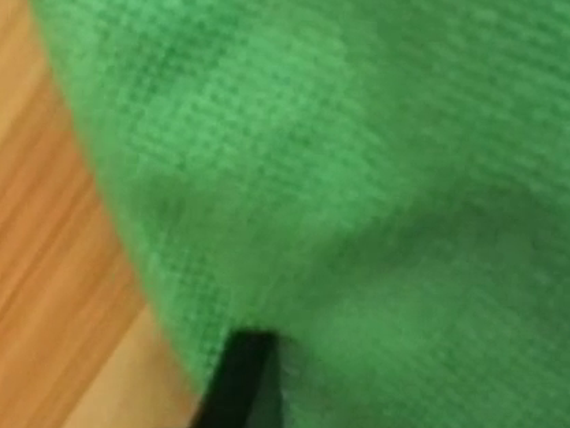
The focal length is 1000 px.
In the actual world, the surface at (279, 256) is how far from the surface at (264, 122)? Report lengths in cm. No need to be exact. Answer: 2 cm
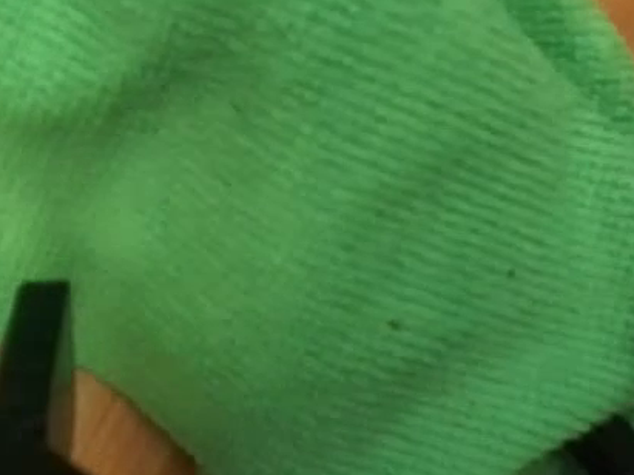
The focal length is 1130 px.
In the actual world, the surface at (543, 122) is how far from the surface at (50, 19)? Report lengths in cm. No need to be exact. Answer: 7 cm
